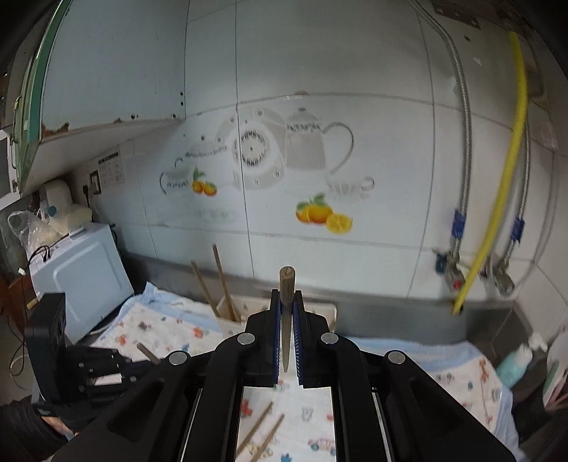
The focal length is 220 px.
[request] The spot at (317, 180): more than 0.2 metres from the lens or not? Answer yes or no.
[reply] yes
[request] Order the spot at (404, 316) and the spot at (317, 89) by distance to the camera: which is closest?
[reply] the spot at (317, 89)
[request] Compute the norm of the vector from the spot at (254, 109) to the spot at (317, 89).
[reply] 0.112 metres
